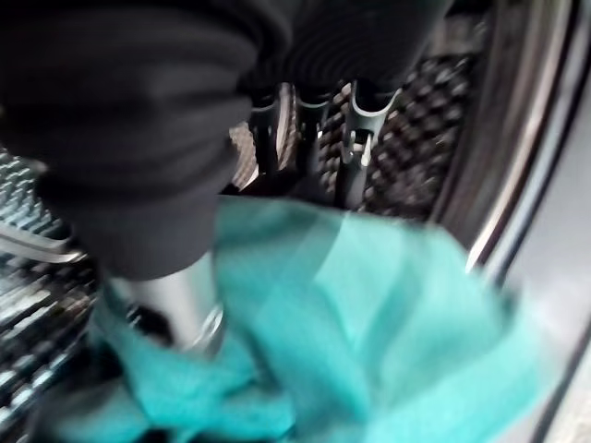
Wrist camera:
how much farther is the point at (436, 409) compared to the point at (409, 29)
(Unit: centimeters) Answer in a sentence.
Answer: How much farther the point at (436, 409) is than the point at (409, 29) from the camera: 2.4 cm.
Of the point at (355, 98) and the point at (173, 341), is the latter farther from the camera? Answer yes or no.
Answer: No.
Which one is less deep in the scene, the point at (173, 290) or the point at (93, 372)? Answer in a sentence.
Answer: Of the point at (173, 290) and the point at (93, 372), the one in front from the camera's view is the point at (173, 290).
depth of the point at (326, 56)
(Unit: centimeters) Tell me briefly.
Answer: The point at (326, 56) sits 7.2 cm from the camera.
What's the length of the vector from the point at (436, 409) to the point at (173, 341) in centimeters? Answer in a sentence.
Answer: Measured in 3D, the distance from the point at (436, 409) to the point at (173, 341) is 8.3 cm.
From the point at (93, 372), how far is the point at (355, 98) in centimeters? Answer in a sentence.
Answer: The distance separating the point at (93, 372) and the point at (355, 98) is roughly 13.2 cm.
